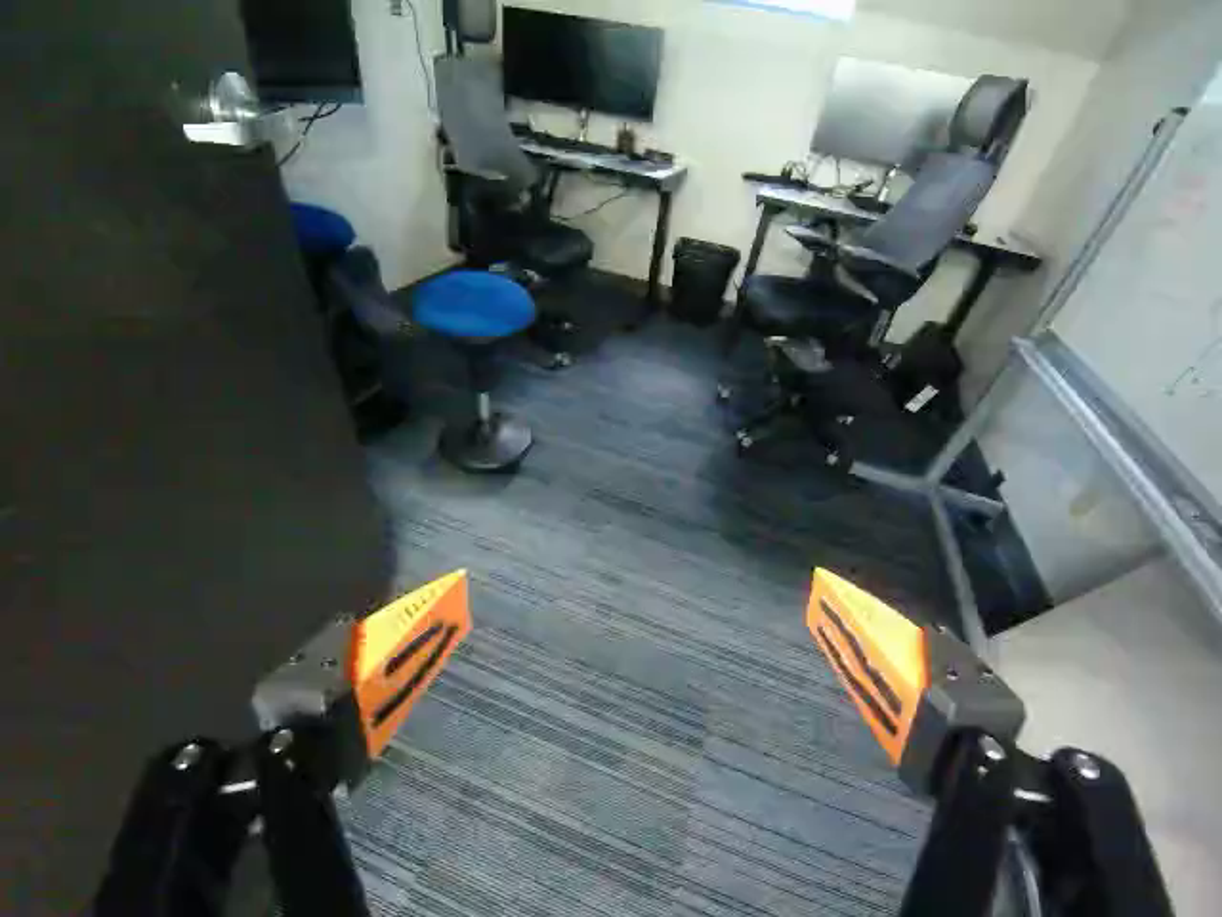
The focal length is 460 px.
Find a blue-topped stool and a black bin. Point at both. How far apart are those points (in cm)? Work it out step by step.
Blue-topped stool: pixel (472, 304), depth ≈ 123.9 cm
Black bin: pixel (705, 281), depth ≈ 254.7 cm
Offset across the image ≈ 105.5 cm
Depth offset = 254.7 − 123.9 = 130.8 cm
Distance = √(offset across the image² + depth offset²) = √(105.5² + 130.8²) = 168.0 cm
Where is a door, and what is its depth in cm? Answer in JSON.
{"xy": [170, 423], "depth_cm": 48.4}
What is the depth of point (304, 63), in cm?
117.4
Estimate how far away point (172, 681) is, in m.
0.510
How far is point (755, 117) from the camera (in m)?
2.225
